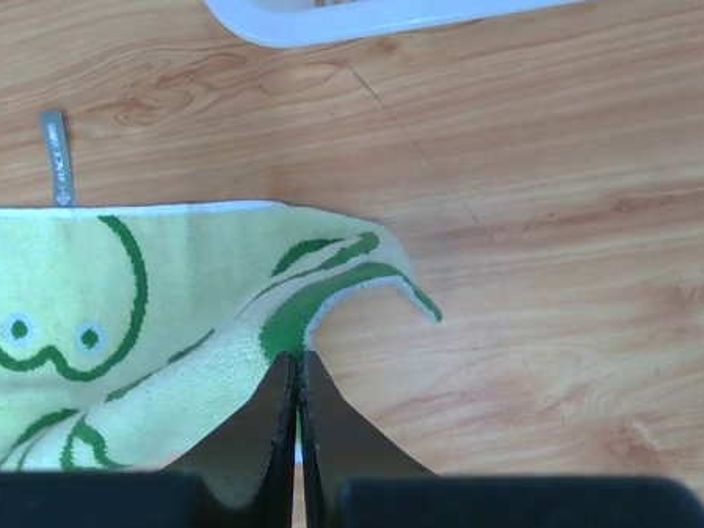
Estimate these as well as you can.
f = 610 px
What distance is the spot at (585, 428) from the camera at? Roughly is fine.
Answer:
The depth is 0.36 m.
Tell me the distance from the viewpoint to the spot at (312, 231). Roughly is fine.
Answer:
That's 0.35 m.
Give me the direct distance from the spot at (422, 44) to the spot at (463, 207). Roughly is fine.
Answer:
~0.09 m
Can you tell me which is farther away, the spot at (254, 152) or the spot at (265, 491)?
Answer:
The spot at (254, 152).
